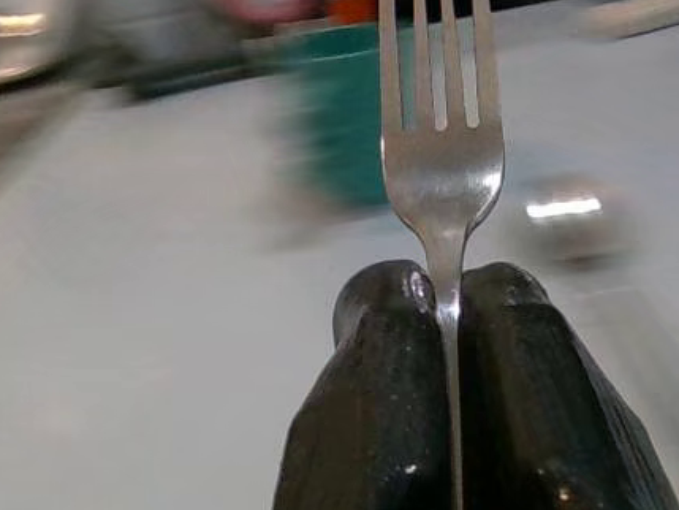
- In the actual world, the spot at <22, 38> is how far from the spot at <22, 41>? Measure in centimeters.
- ~0.4 cm
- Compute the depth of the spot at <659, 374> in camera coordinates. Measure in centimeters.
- ~22.9 cm
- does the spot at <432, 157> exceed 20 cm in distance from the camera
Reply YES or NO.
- NO
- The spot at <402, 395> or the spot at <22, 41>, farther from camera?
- the spot at <22, 41>
